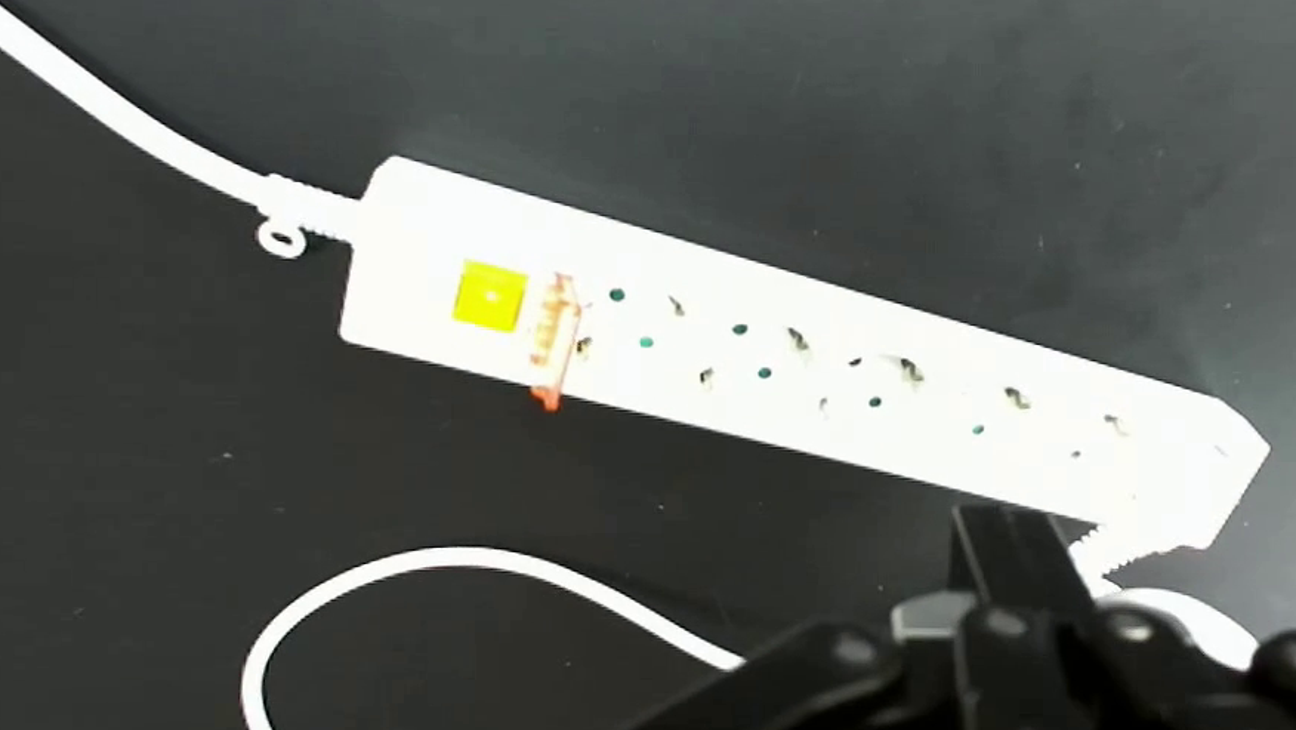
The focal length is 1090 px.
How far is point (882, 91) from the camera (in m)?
0.355
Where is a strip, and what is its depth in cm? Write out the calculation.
Pixel: (830, 354)
Opposite edges: (351, 245), (1233, 506)
Size in pixels = sqrt((1233 - 351)^2 + (506 - 245)^2) = 920 px
Actual size: about 32.1 cm
Depth = focal length * actual size / size in pixels = 1090 * 32.1 / 920 = 38.0 cm
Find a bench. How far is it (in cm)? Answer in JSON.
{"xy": [894, 99], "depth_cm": 35.7}
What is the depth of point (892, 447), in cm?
39.4
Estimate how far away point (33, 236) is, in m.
0.335
